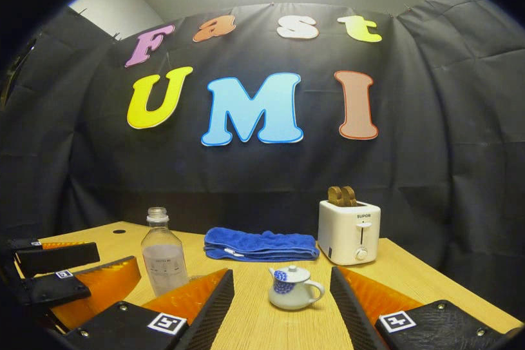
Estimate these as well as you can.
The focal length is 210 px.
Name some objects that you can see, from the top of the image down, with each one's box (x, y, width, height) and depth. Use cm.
1. yellow letter U: [127, 66, 66, 63]; 66.5 cm
2. brown letter I: [334, 70, 44, 70]; 69.8 cm
3. blue letter M: [201, 73, 102, 73]; 68.6 cm
4. white toaster: [318, 200, 63, 66]; 45.7 cm
5. clear bottle: [141, 207, 47, 90]; 22.1 cm
6. blue towel: [204, 228, 116, 34]; 54.8 cm
7. white ceramic teapot: [269, 265, 56, 45]; 28.9 cm

